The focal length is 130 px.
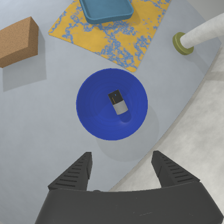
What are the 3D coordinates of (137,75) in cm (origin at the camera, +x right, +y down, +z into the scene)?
(7.7, -11.0, 36.0)

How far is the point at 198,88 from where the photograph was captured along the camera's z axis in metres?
0.430

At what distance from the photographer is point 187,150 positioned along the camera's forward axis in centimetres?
28.5

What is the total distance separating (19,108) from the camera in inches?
12.59

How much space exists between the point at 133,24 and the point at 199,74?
12.05 inches

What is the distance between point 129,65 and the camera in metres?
0.353

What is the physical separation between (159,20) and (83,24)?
26.9cm

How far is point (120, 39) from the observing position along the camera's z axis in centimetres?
34.2

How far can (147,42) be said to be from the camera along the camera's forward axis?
1.159 ft

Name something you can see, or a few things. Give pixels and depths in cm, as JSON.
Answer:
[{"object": "bowl", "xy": [102, 109], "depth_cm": 35.1}, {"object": "tray", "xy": [103, 0], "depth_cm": 31.8}, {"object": "battery", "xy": [117, 102], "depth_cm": 32.0}, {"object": "box", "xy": [14, 43], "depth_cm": 23.8}]

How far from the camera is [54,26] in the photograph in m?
0.310

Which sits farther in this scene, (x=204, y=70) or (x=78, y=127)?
(x=204, y=70)

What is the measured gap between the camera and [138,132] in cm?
37.5

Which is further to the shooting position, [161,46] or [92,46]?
[161,46]

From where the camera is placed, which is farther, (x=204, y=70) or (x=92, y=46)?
(x=204, y=70)

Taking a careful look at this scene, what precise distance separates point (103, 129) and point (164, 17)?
0.470 m

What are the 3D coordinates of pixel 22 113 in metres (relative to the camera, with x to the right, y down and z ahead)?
(-0.280, 0.001, 0.322)

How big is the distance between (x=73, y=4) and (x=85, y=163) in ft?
1.583
